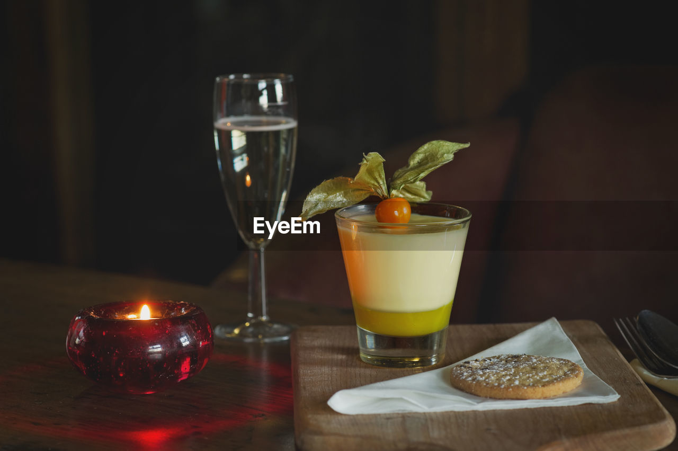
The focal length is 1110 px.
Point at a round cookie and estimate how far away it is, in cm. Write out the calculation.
Position in the image: (517, 377)
Edges: (449, 377), (582, 376)
Size in the image = √((582 − 449)² + (377 − 376)²) = 133 px
Real size ≈ 7.6 cm
Depth = focal length × real size ÷ size in the image = 1110 × 7.6 ÷ 133 = 63.4 cm
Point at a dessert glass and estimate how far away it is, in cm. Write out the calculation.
Position in the image: (402, 280)
Edges: (399, 367), (412, 204)
Size in the image = √((412 − 399)² + (367 − 204)²) = 164 px
Real size ≈ 10.2 cm
Depth = focal length × real size ÷ size in the image = 1110 × 10.2 ÷ 164 = 69.0 cm
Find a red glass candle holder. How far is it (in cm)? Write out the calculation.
Position in the image: (140, 344)
Edges: (65, 346), (213, 342)
Size in the image = √((213 − 65)² + (346 − 342)²) = 148 px
Real size ≈ 8.9 cm
Depth = focal length × real size ÷ size in the image = 1110 × 8.9 ÷ 148 = 66.8 cm
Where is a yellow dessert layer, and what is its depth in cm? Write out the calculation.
Position in the image: (402, 320)
Edges: (355, 320), (449, 320)
Size in the image = 449 − 355 = 94 px
Real size ≈ 5.9 cm
Depth = focal length × real size ÷ size in the image = 1110 × 5.9 ÷ 94 = 69.7 cm
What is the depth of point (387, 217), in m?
0.687
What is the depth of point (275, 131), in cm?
80.8
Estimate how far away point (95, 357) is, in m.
0.657
